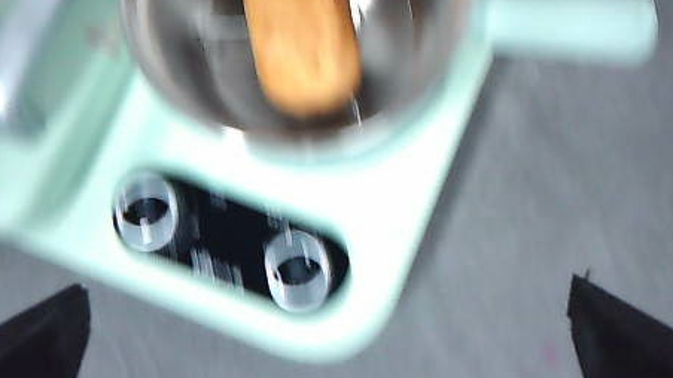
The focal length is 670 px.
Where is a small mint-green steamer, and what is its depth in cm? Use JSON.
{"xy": [362, 213], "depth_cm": 35.9}
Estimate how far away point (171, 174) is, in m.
0.37
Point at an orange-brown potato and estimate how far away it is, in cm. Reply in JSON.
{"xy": [300, 11], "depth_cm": 29.0}
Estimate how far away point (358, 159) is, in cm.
36.3
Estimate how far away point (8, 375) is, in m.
0.10
